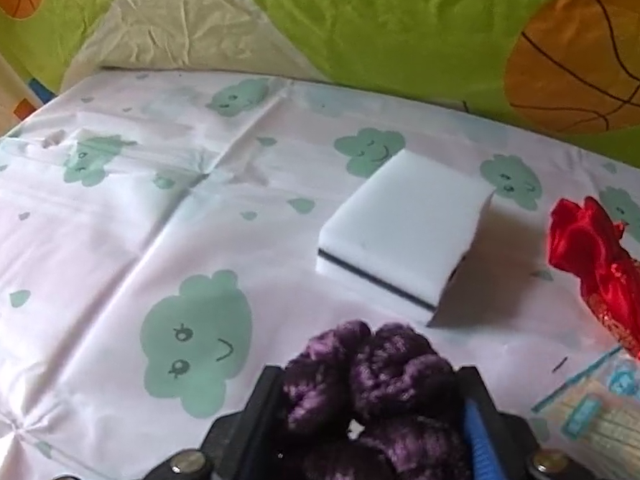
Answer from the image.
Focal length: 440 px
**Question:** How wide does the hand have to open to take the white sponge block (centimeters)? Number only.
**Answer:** 5.7

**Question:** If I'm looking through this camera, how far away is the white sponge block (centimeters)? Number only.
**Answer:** 18.6

